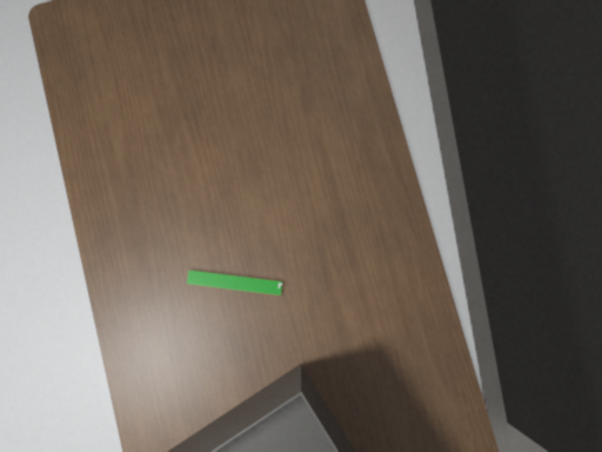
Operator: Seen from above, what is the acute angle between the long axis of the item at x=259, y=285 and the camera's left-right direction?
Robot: ~7 degrees
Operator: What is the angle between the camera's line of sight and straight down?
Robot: ~6 degrees
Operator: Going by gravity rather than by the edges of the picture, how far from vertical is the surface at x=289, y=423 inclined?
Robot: ~90 degrees
